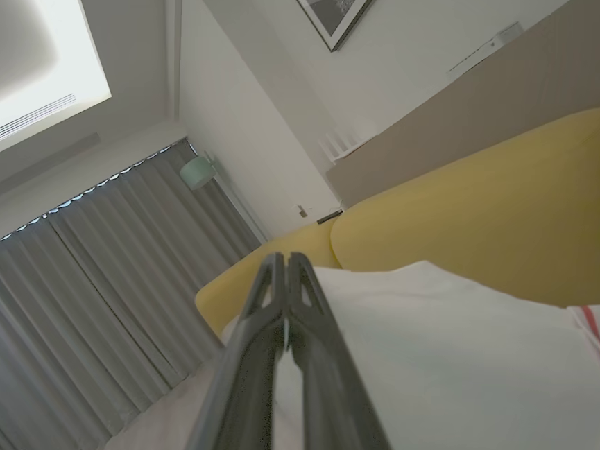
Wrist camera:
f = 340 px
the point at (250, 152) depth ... 2.48 meters
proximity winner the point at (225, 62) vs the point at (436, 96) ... the point at (436, 96)
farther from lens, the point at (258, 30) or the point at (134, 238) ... the point at (134, 238)
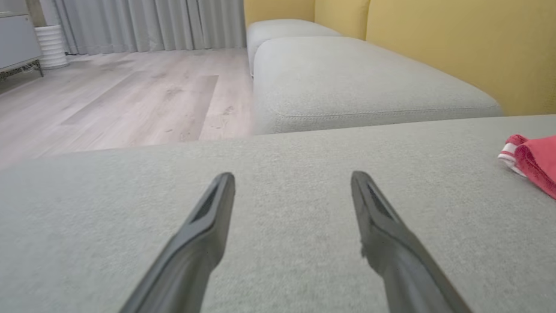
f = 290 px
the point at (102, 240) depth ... 0.23 meters
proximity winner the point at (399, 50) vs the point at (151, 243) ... the point at (151, 243)
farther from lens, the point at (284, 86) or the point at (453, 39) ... the point at (453, 39)
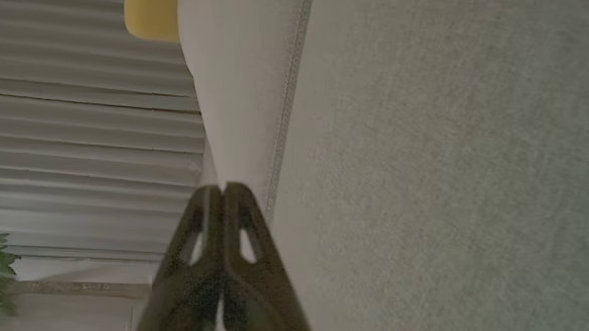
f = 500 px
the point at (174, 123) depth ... 3.81 meters
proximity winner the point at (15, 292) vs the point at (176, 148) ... the point at (15, 292)
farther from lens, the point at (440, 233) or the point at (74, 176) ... the point at (74, 176)
